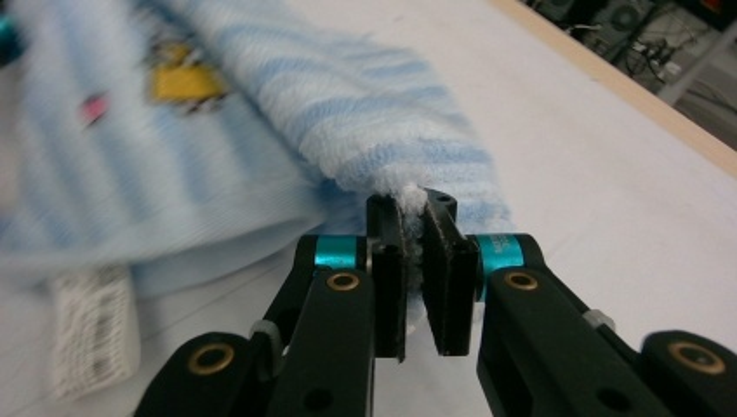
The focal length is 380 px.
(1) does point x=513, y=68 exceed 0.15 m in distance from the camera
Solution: yes
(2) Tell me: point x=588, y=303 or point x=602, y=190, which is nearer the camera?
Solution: point x=588, y=303
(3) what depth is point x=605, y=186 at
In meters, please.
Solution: 0.21 m
